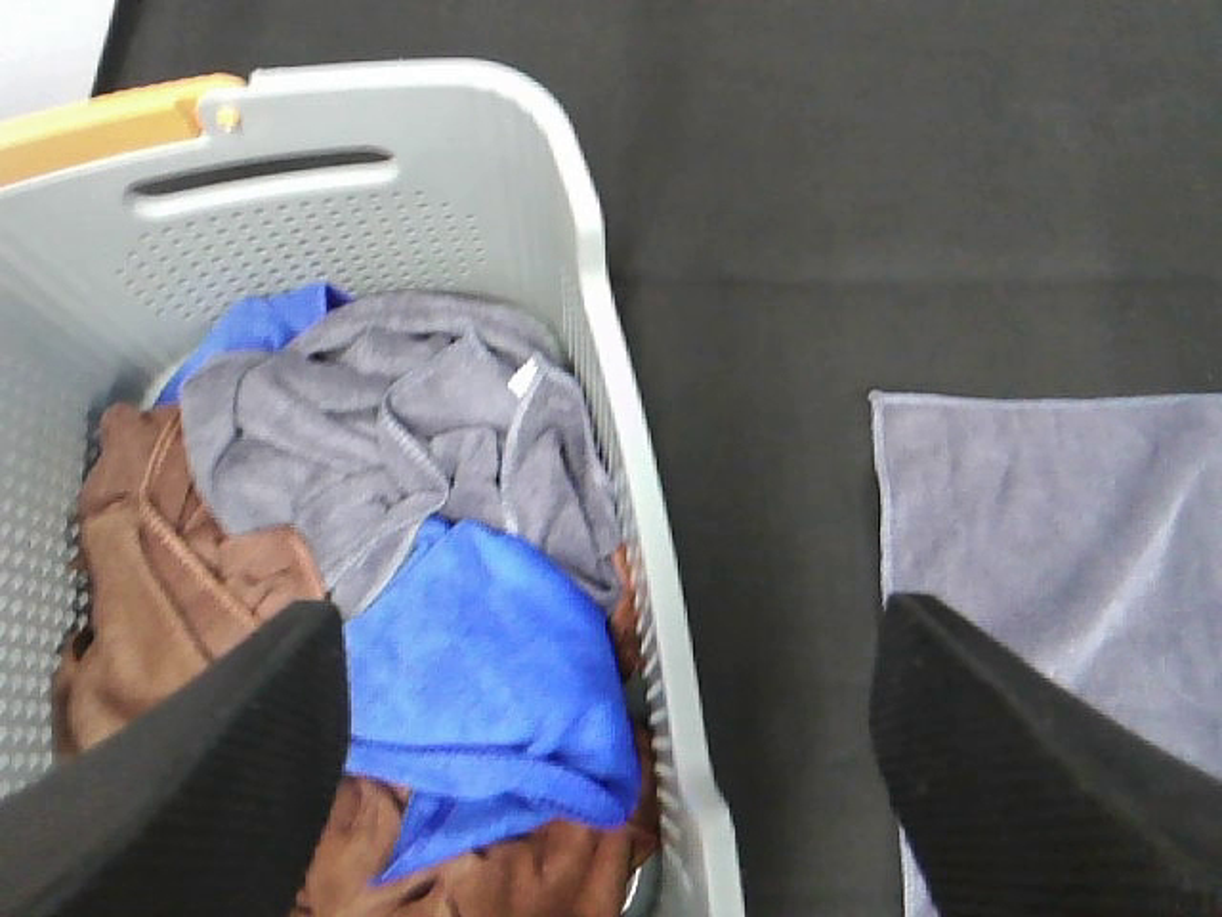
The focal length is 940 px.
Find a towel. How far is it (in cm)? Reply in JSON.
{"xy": [417, 405], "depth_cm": 46.4}
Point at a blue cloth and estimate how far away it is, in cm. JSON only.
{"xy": [485, 688], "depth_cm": 40.7}
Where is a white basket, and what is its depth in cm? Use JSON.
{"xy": [443, 180], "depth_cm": 42.6}
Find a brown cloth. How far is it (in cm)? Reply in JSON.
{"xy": [184, 591], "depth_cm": 41.6}
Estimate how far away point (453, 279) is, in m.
0.50
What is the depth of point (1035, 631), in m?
0.48
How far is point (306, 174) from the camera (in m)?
0.42
